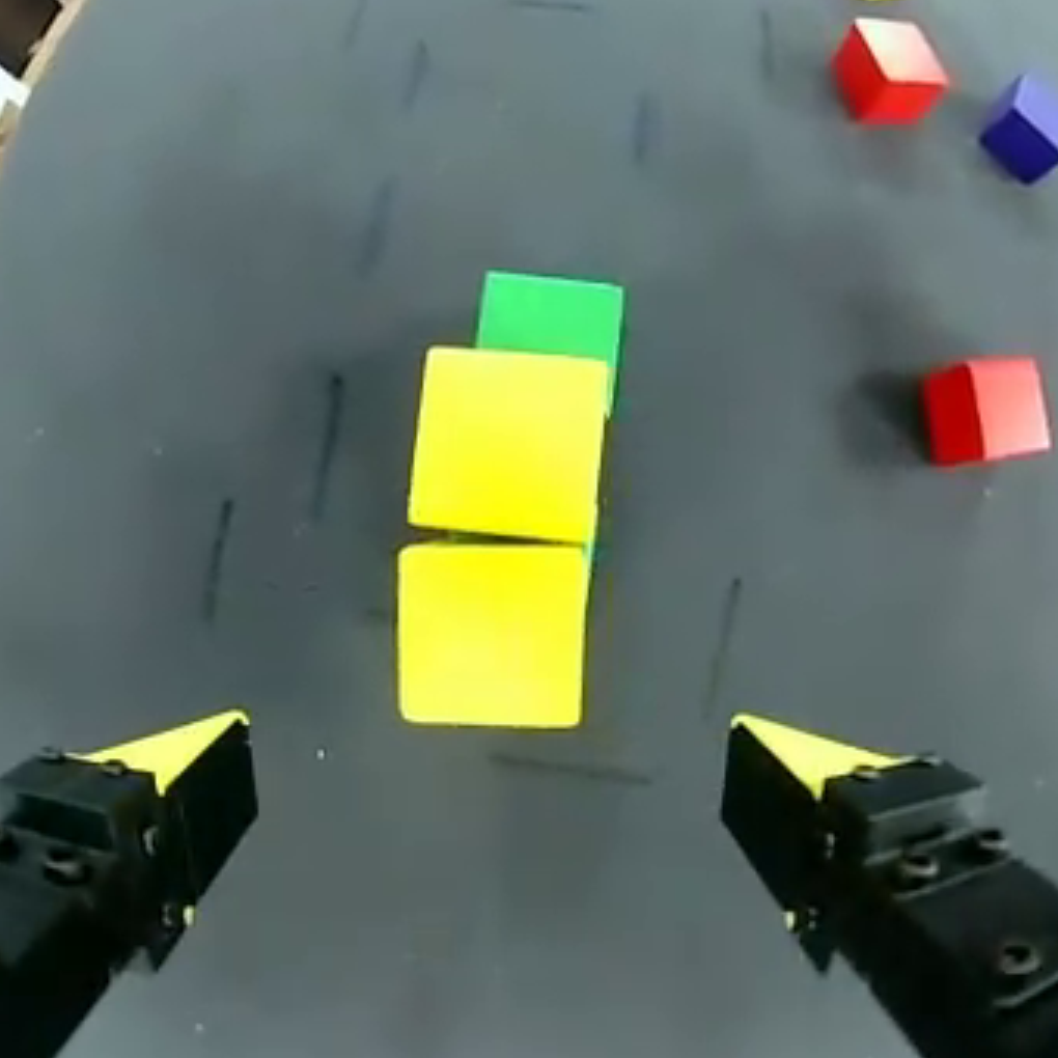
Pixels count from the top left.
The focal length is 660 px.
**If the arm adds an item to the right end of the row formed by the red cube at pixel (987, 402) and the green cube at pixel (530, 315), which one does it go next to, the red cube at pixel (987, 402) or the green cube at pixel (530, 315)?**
the red cube

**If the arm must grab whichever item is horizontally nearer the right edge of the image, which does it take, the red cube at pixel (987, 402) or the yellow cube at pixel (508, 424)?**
the red cube

